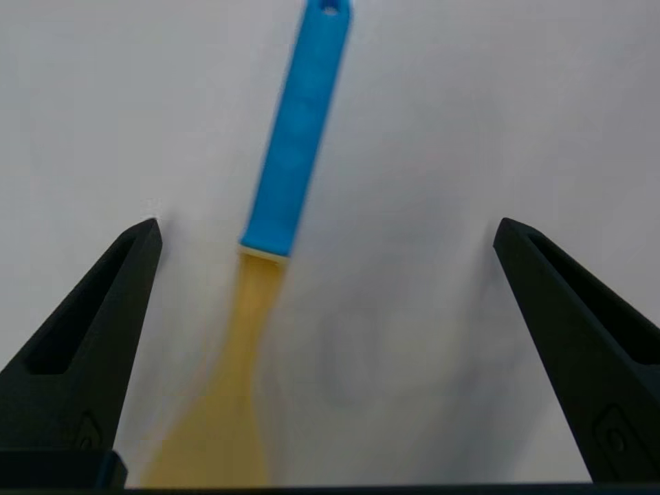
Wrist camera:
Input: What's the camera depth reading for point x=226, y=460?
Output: 138 millimetres.
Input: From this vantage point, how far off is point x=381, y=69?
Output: 134 millimetres.
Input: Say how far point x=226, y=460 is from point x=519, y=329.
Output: 101 millimetres.
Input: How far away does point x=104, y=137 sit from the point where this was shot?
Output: 130 millimetres.
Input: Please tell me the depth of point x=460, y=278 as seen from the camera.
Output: 139 millimetres.
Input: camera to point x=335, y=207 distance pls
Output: 136 millimetres.
